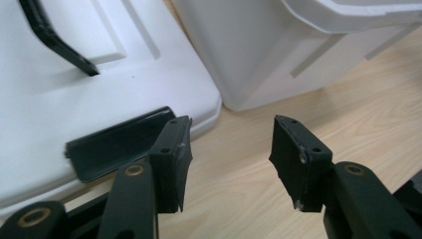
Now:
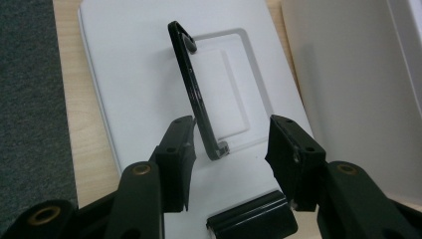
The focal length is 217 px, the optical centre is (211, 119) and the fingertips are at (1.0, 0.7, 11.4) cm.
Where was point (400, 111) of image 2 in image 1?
out of view
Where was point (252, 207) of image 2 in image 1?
[127, 123]
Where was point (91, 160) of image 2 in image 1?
out of view
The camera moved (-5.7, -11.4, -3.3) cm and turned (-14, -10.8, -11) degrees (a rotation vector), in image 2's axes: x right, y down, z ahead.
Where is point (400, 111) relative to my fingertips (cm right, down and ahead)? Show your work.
Match in image 1: out of view, so can't triangulate
Depth ≈ 13.5 cm
Right of the camera = (x − centre x) × depth ÷ focal length = (400 − 211) × 13.5 ÷ 217 = 11.8 cm
Down from the camera = (y − centre y) × depth ÷ focal length = (111 − 119) × 13.5 ÷ 217 = -0.5 cm
From the fingertips = (right, down, depth) − fingertips = (11.8, -0.5, 13.5) − (1.0, 0.7, 11.4) = (10.8, -1.2, 2.1) cm
Between the fingers? no
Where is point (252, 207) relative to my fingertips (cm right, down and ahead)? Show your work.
Match in image 1: (127, 123)
Lens distortion: small
Without the rotation = (127, 123) rotated by (14, 10.8, 11) degrees = (175, 58)
Disparity in y = 58 − 207 = -149 px
Pixels from centre = 58 − 119 = -61 px
Depth = (focal length × move down − pixels from centre × move ahead) ÷ disparity = (217 × (-11.4) − (-61) × (-3.3)) ÷ (-149) = (-2473.8 − 201.3) ÷ (-149) = -2675.1 ÷ (-149) = 18.0 cm
Right of the camera = (x − centre x) × depth ÷ focal length = (252 − 211) × 18.0 ÷ 217 = 3.4 cm
Down from the camera = (y − centre y) × depth ÷ focal length = (207 − 119) × 18.0 ÷ 217 = 7.3 cm
From the fingertips = (right, down, depth) − fingertips = (3.4, 7.3, 18.0) − (1.0, 0.7, 11.4) = (2.4, 6.6, 6.6) cm
Between the fingers? no
